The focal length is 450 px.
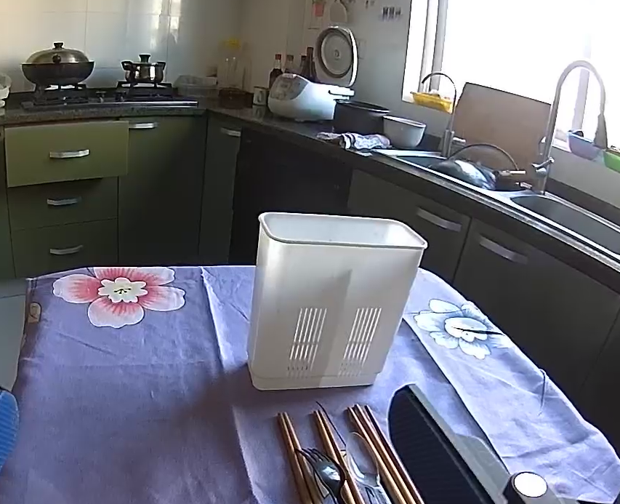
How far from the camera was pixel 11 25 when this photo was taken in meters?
1.57

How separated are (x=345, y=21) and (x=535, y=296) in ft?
5.11

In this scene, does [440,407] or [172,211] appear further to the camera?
[172,211]

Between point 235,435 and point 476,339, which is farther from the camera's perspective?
point 476,339

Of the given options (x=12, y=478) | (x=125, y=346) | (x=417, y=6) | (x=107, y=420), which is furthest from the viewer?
(x=417, y=6)

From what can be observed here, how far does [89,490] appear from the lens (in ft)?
0.86

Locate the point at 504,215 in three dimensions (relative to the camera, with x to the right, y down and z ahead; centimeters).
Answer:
(42.8, -7.9, 91.1)

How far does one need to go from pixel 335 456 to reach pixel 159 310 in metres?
0.27

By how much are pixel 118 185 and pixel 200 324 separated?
141.9 centimetres

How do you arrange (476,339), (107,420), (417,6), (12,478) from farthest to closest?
(417,6) > (476,339) > (107,420) > (12,478)

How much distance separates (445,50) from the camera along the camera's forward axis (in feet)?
5.51

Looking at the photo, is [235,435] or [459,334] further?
[459,334]

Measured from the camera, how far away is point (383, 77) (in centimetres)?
180.6

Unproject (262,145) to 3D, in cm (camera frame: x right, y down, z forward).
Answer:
(-16.4, -38.6, 158.2)

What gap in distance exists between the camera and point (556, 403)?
45.5 cm

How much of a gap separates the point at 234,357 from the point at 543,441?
1.148ft

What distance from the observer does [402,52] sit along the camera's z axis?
170.8 centimetres

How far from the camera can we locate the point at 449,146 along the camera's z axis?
1.48 meters

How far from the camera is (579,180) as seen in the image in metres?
1.24

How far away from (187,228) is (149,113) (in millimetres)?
574

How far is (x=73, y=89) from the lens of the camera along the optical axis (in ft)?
5.71

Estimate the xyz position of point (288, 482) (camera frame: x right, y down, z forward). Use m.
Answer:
(-0.009, 0.178, 0.316)

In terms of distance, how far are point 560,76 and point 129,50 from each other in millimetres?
1972
